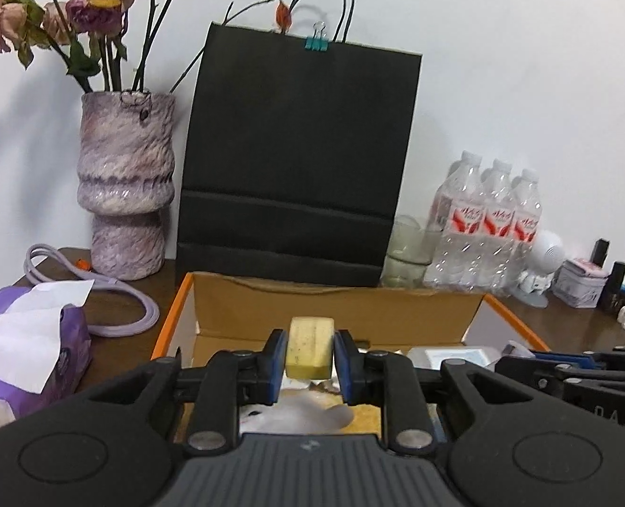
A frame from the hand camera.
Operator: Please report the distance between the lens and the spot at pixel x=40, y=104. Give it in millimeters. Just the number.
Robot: 418
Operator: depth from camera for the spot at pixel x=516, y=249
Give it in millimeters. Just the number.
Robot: 532
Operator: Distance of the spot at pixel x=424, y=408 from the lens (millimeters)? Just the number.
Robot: 72
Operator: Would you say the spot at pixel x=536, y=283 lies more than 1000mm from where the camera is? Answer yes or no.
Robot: No
